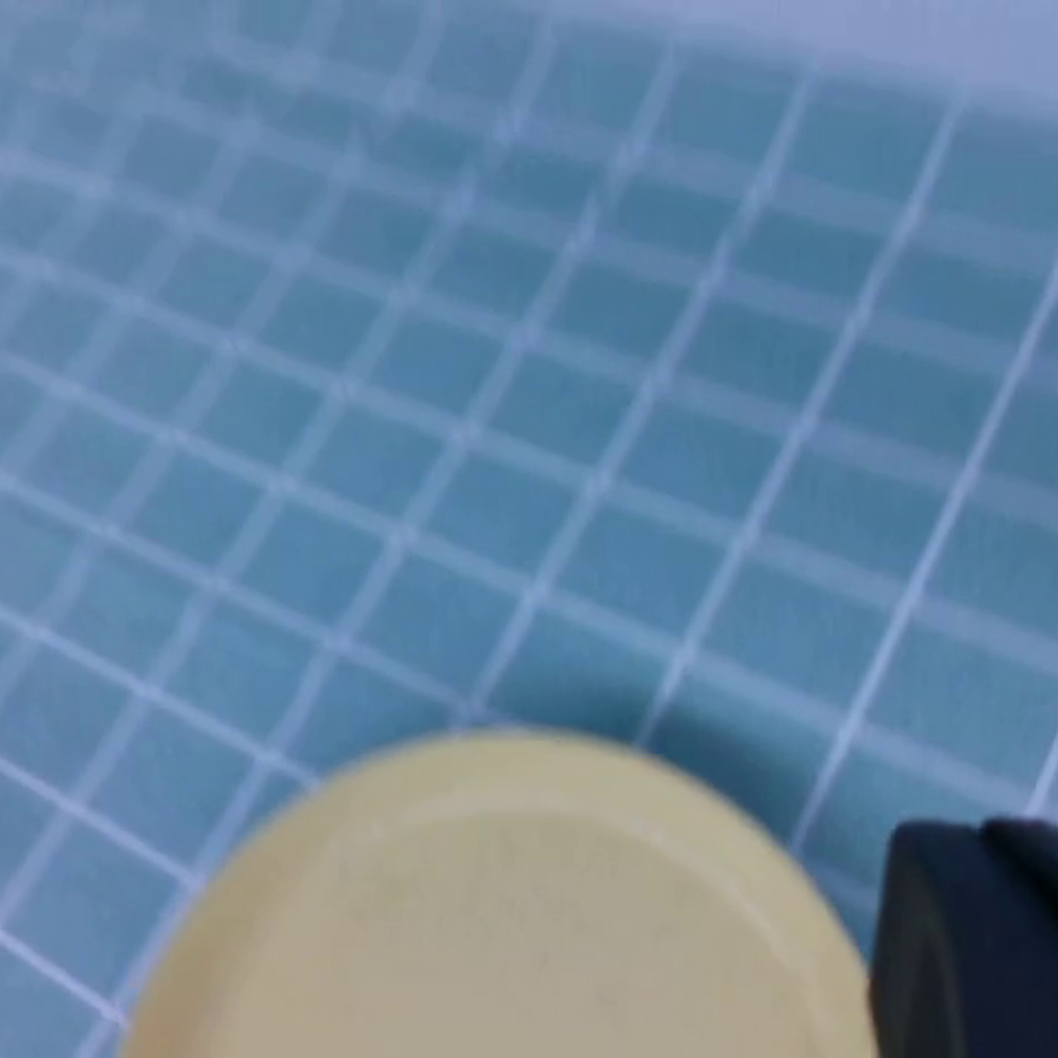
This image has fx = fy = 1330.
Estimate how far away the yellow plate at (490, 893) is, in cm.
33.2
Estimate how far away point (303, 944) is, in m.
0.340
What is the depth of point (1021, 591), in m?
0.340
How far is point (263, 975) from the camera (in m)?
0.340
